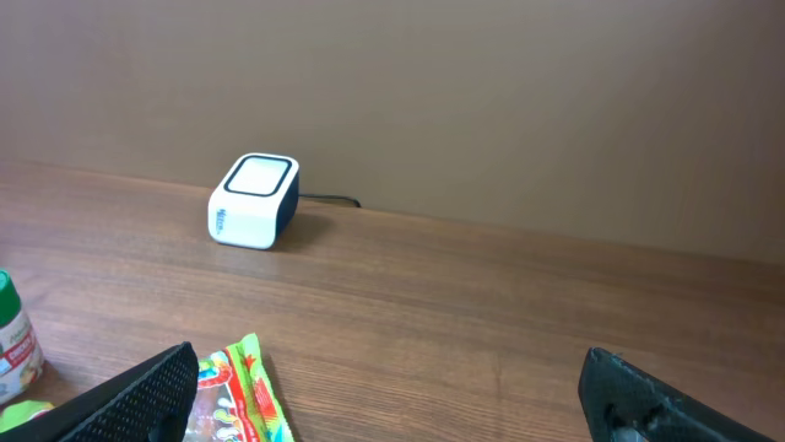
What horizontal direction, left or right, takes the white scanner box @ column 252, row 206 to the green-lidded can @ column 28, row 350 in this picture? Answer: left
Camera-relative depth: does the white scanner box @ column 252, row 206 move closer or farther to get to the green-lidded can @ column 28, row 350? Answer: closer
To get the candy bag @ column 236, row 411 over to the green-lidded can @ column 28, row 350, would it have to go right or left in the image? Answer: left
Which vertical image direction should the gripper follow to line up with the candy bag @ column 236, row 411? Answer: down
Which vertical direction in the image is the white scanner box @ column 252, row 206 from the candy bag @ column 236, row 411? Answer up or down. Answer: up
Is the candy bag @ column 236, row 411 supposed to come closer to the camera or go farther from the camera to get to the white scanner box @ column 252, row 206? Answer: farther
